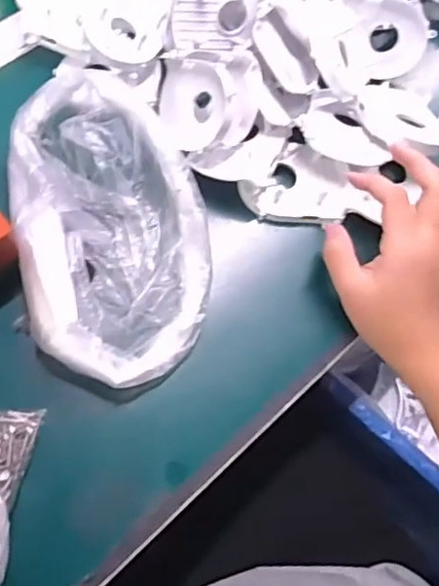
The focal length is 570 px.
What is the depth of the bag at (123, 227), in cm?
41.0
